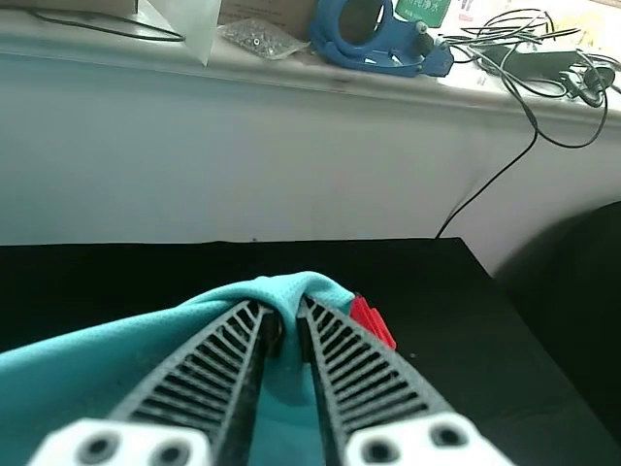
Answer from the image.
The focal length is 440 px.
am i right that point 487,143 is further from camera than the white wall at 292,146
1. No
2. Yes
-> 2. Yes
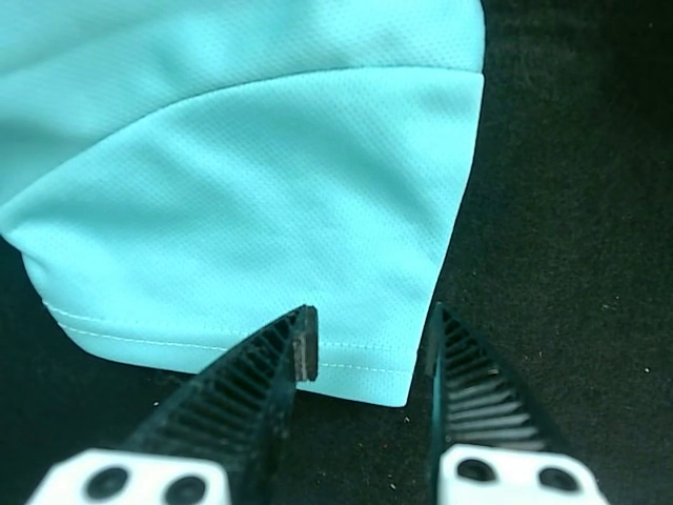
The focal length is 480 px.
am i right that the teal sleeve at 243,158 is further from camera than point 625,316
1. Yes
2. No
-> 2. No
